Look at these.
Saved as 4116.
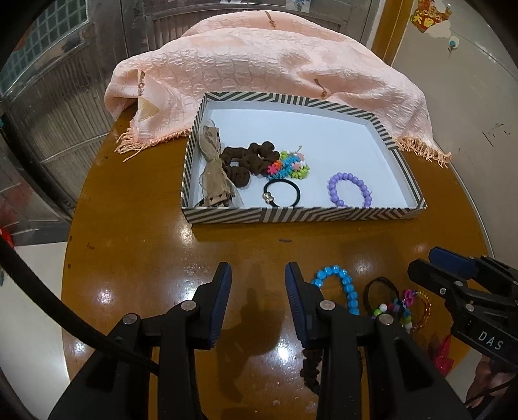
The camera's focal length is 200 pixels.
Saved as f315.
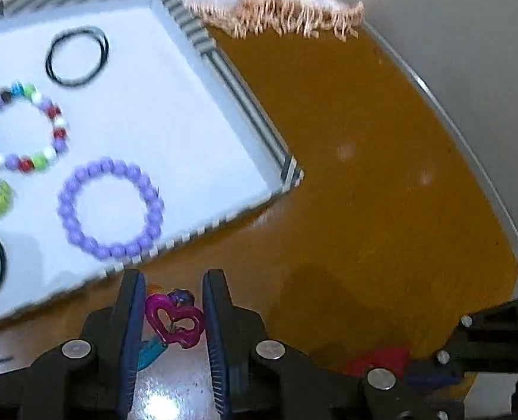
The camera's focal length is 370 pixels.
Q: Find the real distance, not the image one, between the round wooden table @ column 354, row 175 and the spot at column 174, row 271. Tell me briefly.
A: About 19.5 centimetres.
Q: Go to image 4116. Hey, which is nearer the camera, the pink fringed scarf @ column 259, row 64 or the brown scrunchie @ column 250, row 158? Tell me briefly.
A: The brown scrunchie is closer to the camera.
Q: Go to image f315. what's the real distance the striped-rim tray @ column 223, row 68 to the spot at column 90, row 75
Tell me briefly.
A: Best guess: 10.4 centimetres.
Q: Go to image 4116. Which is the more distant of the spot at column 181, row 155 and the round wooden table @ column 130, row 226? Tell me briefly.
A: My answer is the spot at column 181, row 155.
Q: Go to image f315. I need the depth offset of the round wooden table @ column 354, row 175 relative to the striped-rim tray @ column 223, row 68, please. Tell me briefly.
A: Around 6.7 centimetres deeper.
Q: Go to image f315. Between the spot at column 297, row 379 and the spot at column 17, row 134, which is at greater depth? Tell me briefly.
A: The spot at column 17, row 134 is more distant.
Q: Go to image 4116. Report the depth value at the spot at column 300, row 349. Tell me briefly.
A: Its depth is about 15.9 centimetres.
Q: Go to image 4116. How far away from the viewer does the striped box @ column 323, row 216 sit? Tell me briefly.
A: Close to 20.9 centimetres.
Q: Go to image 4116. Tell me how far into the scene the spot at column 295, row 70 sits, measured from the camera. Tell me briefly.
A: Roughly 32.1 centimetres.
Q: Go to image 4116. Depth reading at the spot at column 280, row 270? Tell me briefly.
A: Approximately 19.7 centimetres.
